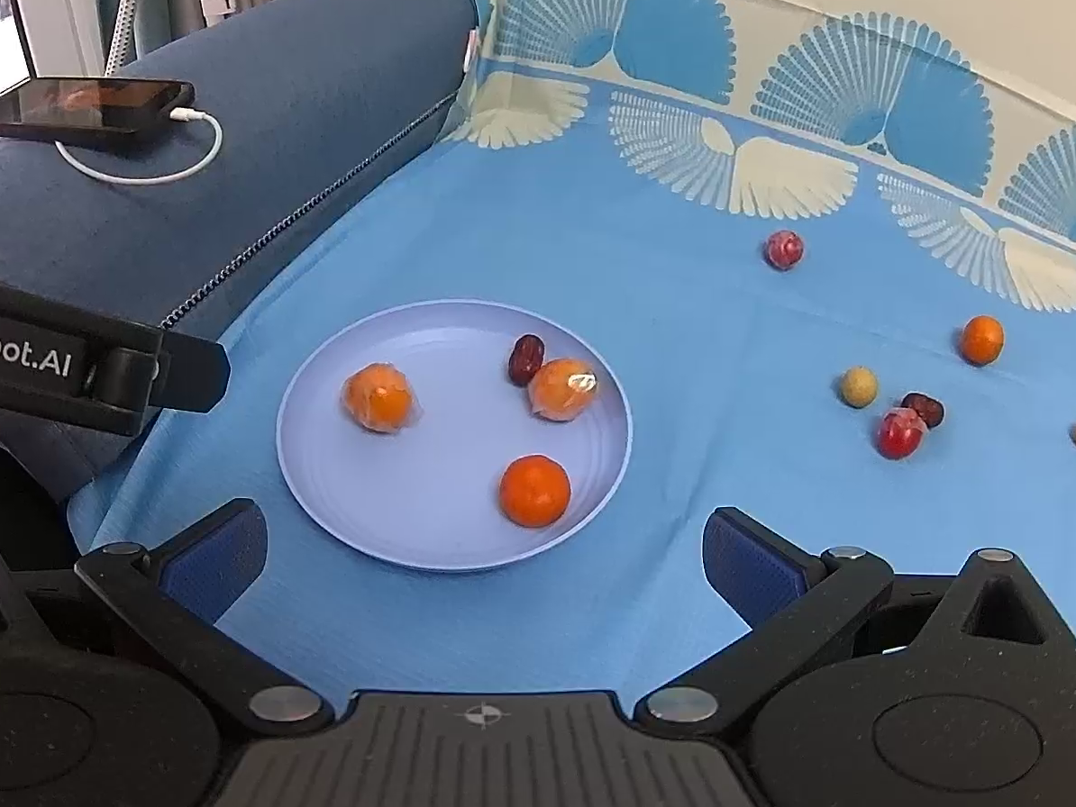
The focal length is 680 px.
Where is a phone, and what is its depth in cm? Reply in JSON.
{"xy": [97, 114], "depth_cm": 35.4}
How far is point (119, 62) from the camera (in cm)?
68.6
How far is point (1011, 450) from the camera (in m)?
0.358
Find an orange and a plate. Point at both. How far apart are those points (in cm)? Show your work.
Orange: pixel (533, 485), depth ≈ 33.0 cm
Plate: pixel (413, 496), depth ≈ 35.2 cm
Offset in the image plane ≈ 6.3 cm
Depth offset = 35.2 - 33.0 = 2.2 cm
Straight-line distance = sqrt(offset in the image plane^2 + depth offset^2) = sqrt(6.3^2 + 2.2^2) = 6.7 cm
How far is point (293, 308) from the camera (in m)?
0.455
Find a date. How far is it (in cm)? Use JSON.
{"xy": [528, 354], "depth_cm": 41.0}
